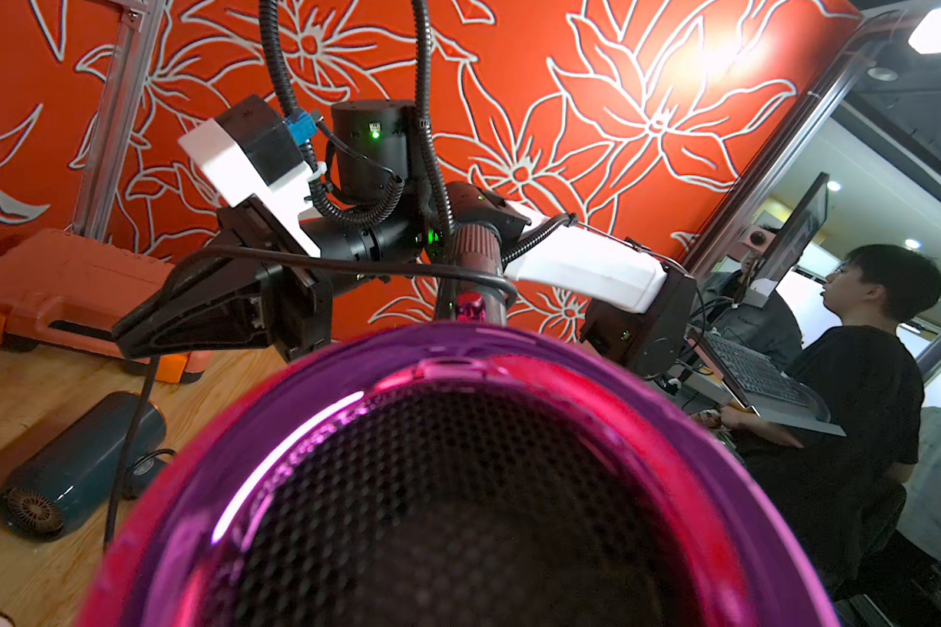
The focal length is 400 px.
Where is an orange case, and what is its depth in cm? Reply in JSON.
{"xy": [65, 279], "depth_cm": 52.9}
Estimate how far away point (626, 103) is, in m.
0.71
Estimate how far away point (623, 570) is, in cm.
6.3
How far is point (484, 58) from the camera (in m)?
0.67
